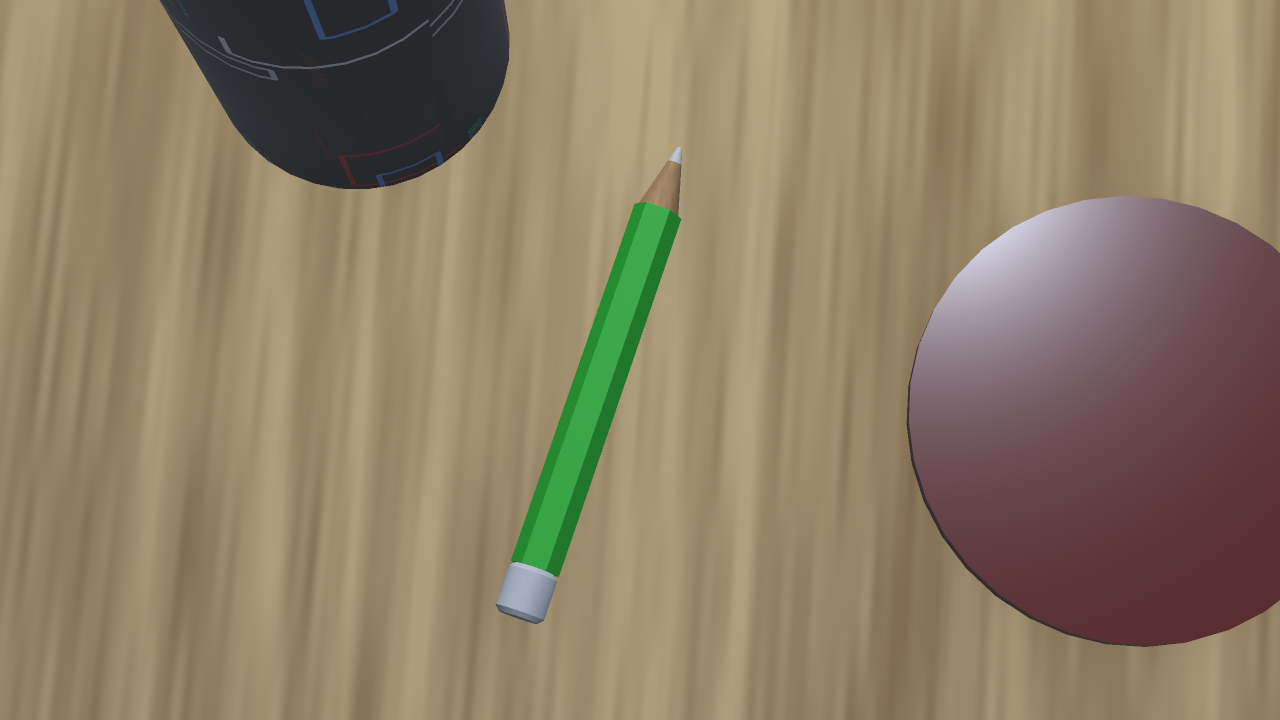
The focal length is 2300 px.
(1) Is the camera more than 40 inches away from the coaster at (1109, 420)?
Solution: Nope
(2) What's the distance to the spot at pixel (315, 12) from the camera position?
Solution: I'd estimate 14.2 inches.
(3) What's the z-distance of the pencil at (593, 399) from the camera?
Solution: About 17.8 inches from the camera.
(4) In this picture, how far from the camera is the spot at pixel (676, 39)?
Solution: Close to 18.7 inches.
